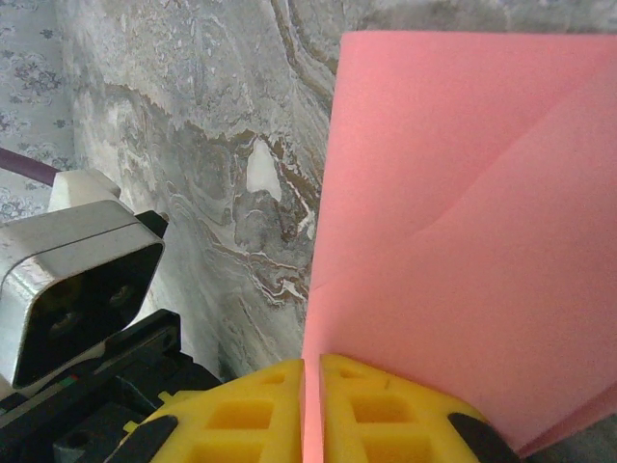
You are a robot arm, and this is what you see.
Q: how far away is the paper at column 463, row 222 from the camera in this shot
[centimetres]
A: 6.2 centimetres or so.
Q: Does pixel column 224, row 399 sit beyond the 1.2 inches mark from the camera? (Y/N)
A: Y
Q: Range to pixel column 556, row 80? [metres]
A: Depth: 0.049 metres.
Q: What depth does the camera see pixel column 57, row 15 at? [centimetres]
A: About 47.0 centimetres from the camera.
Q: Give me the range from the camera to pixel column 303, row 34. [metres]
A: About 0.092 metres from the camera.
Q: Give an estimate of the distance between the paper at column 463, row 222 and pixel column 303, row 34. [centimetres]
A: Roughly 6.2 centimetres.
